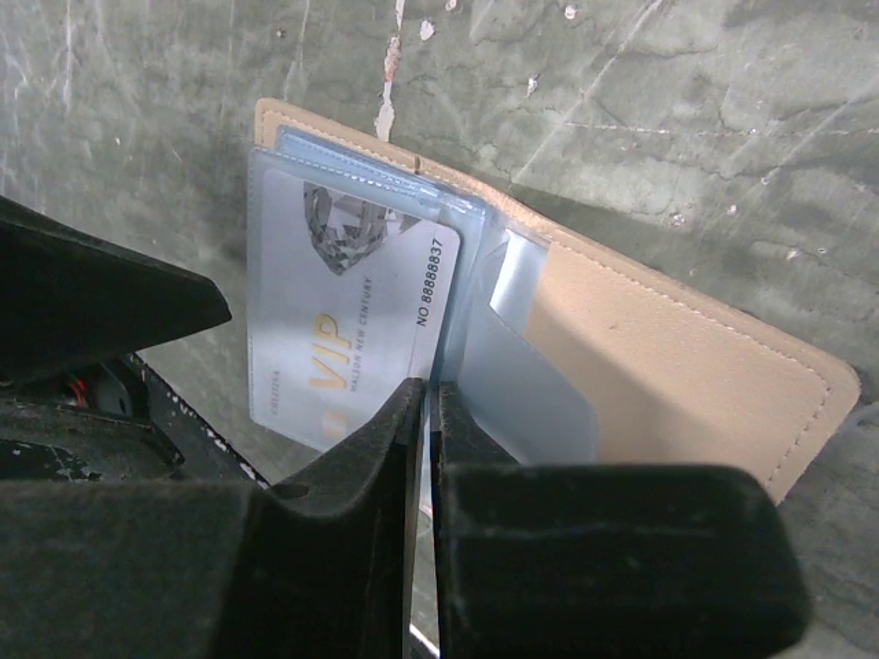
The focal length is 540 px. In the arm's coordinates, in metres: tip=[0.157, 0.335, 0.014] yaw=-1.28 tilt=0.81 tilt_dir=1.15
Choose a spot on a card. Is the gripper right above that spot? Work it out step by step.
Card: at (349, 273)
Where the gripper would land: (450, 379)
Error right in the image ≈ -0.020 m
Error up in the image ≈ 0.030 m
Image right, in the arm's axes = (cos(yaw), sin(yaw)) = (cos(-1.28), sin(-1.28)) = (0.287, -0.958)
Image up, in the arm's axes = (-sin(yaw), cos(yaw)) = (0.958, 0.287)
Move = error right × image right + error up × image up = -0.020 × (0.287, -0.958) + 0.030 × (0.958, 0.287) = (0.023, 0.028) m
Goal = tip + move = (0.157, 0.335) + (0.023, 0.028) = (0.180, 0.363) m
Length of the move = √(0.023² + 0.028²) = 0.036 m
Lined up (within 0.02 m)? 0.036 ≥ 0.02, so no
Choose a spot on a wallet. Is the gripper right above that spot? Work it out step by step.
Wallet: at (584, 357)
Where the gripper would land: (450, 379)
Error right in the image ≈ 0.040 m
Error up in the image ≈ 0.018 m
Image right, in the arm's axes = (cos(yaw), sin(yaw)) = (cos(-1.28), sin(-1.28)) = (0.287, -0.958)
Image up, in the arm's axes = (-sin(yaw), cos(yaw)) = (0.958, 0.287)
Move = error right × image right + error up × image up = 0.040 × (0.287, -0.958) + 0.018 × (0.958, 0.287) = (0.029, -0.033) m
Goal = tip + move = (0.157, 0.335) + (0.029, -0.033) = (0.186, 0.302) m
Length of the move = √(0.029² + (-0.033)²) = 0.044 m
Lined up (within 0.02 m)? 0.044 ≥ 0.02, so no
